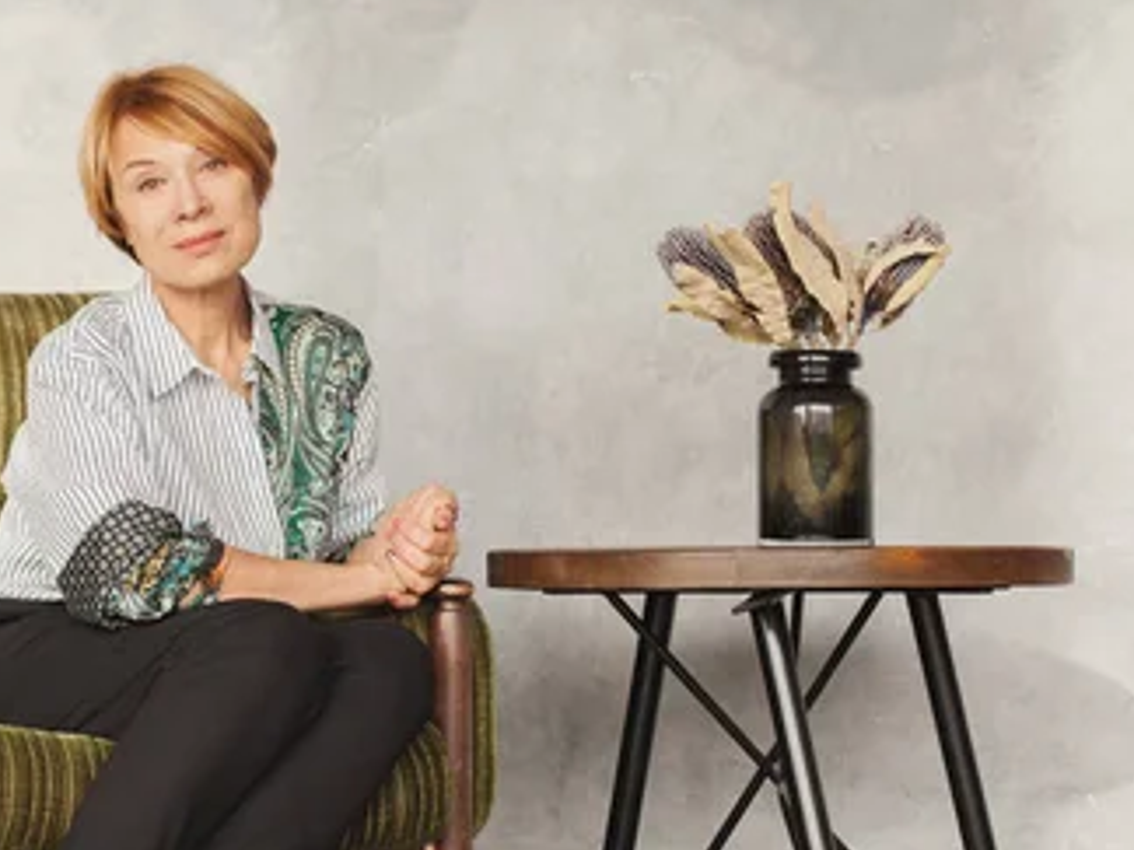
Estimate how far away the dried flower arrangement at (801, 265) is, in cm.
279.9
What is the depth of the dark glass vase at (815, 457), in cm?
278.1
